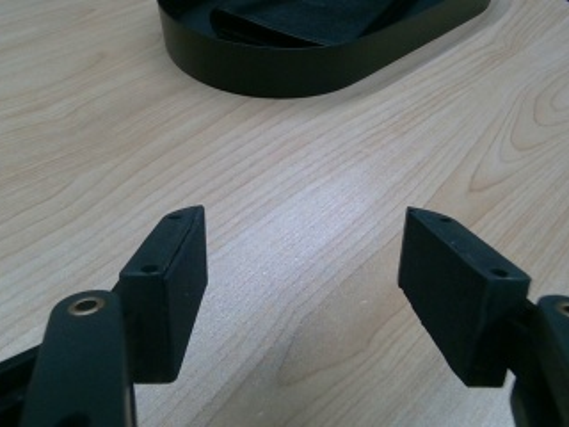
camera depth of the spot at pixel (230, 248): 16 cm
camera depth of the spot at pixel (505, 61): 27 cm
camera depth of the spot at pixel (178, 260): 8 cm
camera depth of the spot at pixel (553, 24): 30 cm
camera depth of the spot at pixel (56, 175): 18 cm
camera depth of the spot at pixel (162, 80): 23 cm
